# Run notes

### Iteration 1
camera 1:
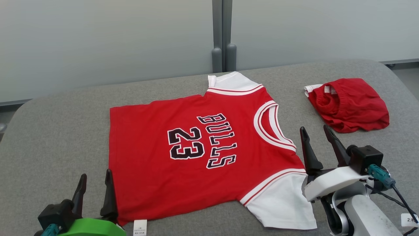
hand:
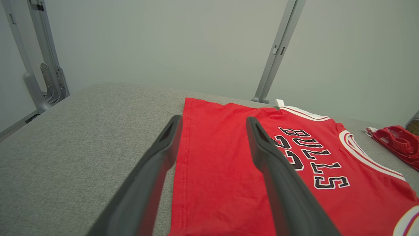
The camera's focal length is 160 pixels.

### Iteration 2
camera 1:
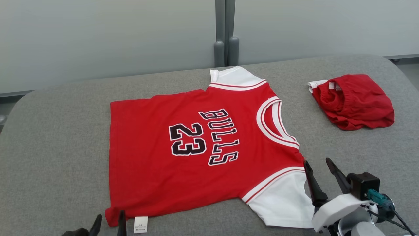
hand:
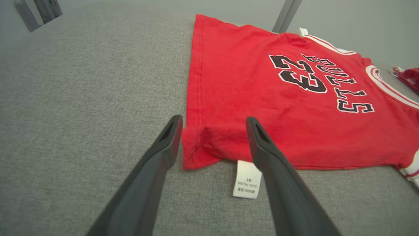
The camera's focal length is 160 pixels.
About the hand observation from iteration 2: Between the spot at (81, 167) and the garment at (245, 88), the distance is 18.9 centimetres.
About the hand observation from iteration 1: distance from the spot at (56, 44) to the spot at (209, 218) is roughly 89.4 centimetres
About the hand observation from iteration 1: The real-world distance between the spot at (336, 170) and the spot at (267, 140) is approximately 27.8 centimetres.
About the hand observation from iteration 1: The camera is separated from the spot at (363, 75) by 77.9 centimetres.
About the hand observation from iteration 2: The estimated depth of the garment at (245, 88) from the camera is 21.1 centimetres.
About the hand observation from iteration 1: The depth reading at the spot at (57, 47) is 64.7 centimetres.
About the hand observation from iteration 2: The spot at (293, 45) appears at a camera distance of 33.9 centimetres.
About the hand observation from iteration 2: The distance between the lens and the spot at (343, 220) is 14.4 centimetres.
